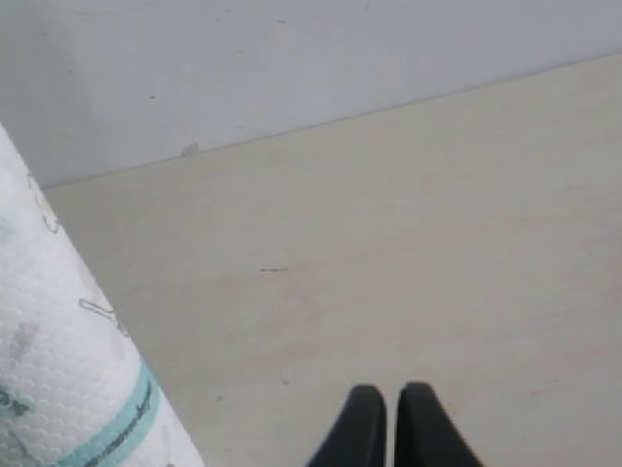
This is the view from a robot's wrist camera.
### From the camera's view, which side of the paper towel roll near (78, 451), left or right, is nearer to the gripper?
right

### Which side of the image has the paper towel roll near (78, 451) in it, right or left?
left

